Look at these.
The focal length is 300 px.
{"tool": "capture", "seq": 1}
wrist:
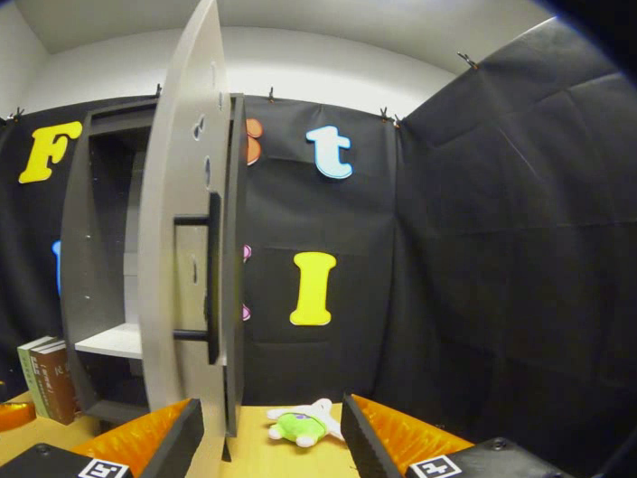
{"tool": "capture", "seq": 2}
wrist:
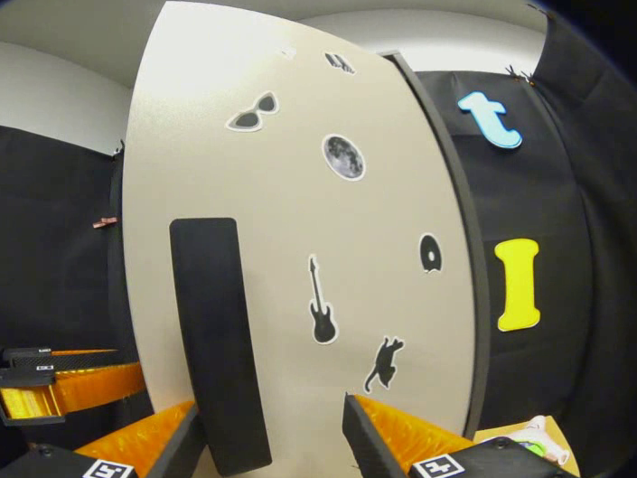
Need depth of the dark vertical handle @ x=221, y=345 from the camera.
Looks like 10.5 cm.

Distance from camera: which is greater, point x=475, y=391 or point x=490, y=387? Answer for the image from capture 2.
Point x=490, y=387 is the more distant one.

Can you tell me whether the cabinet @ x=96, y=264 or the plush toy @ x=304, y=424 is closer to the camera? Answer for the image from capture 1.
It's the cabinet.

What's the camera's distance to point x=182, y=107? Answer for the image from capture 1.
I'd estimate 19.3 cm.

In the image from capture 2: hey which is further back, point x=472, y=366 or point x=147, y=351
My answer is point x=472, y=366.

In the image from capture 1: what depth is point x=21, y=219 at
Around 65.4 cm.

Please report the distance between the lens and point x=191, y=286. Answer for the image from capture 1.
Its depth is about 23.9 cm.

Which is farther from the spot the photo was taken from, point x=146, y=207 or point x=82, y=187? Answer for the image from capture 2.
Point x=82, y=187 is further.

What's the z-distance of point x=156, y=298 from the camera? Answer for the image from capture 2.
About 11.4 cm.

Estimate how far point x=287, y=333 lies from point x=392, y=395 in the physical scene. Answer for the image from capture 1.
Around 52.8 cm.

